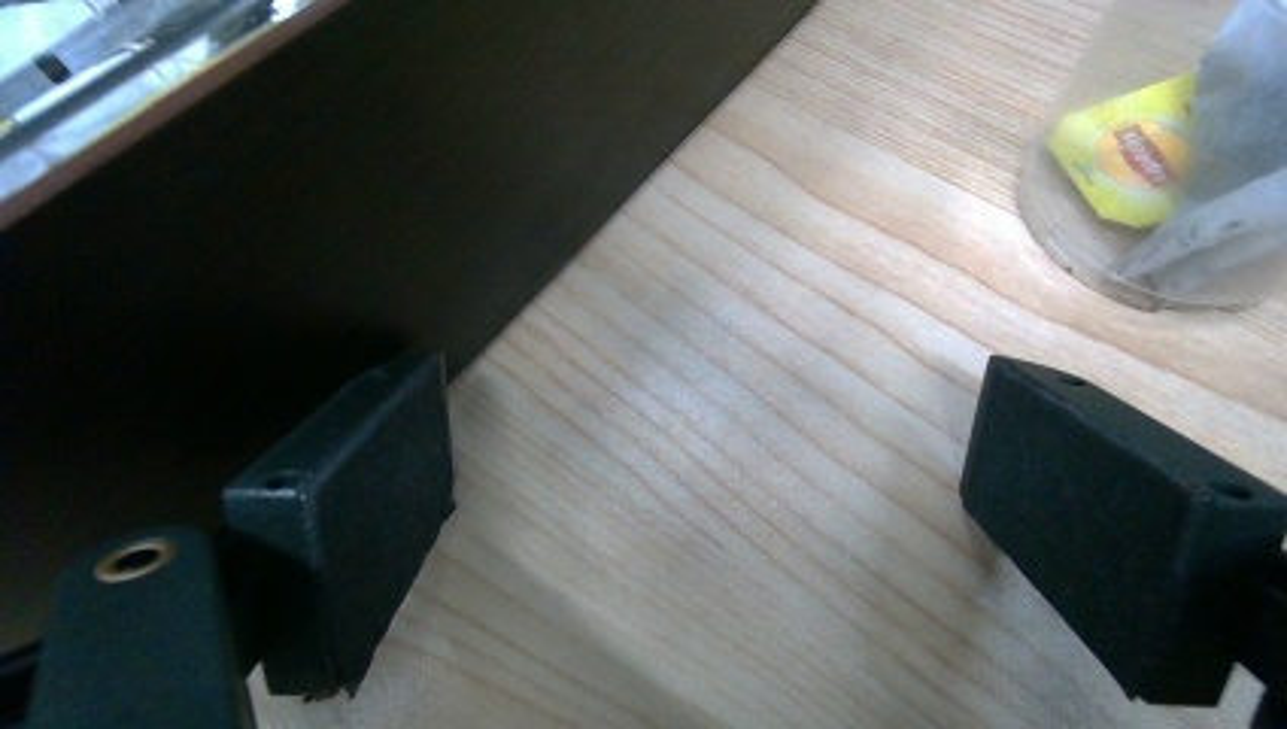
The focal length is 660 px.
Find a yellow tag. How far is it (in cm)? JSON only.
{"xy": [1118, 144], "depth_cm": 10.2}
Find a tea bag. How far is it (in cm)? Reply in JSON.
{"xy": [1218, 244], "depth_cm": 10.1}
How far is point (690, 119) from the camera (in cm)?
13.1
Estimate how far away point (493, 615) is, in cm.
9.3
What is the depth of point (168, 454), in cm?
6.7
